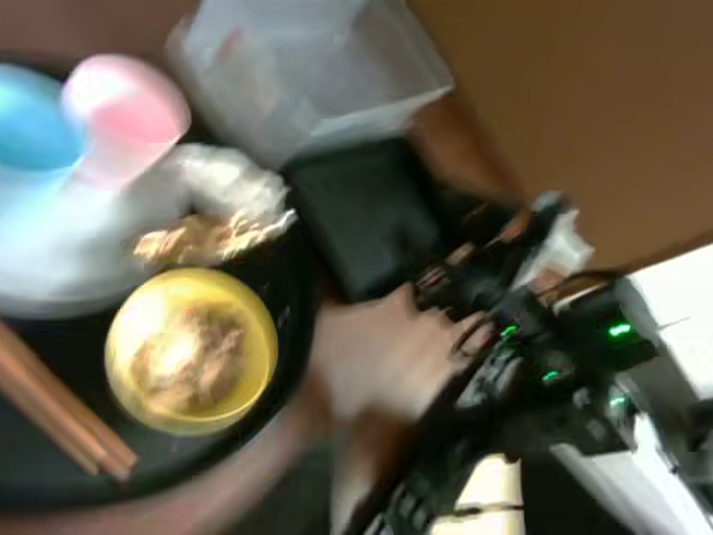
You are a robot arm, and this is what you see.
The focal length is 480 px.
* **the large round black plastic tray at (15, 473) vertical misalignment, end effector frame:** Down by 178mm
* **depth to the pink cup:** 363mm
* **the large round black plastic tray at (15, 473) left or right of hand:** Left
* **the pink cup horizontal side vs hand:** Left
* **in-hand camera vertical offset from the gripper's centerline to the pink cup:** Up by 28mm
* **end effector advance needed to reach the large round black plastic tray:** 143mm
